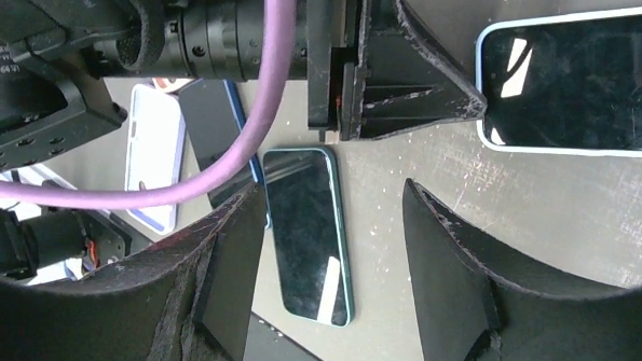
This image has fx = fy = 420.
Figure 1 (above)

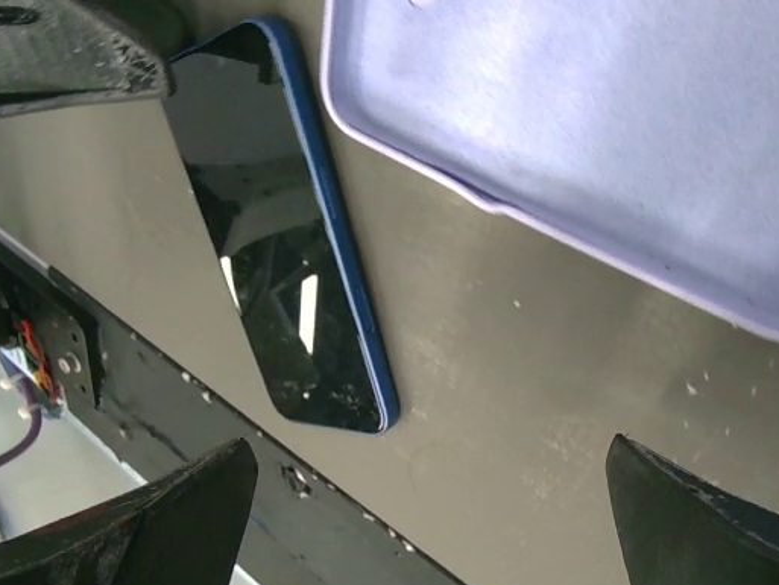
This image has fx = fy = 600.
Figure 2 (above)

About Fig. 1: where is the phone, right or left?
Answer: right
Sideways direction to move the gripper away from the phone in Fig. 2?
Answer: right
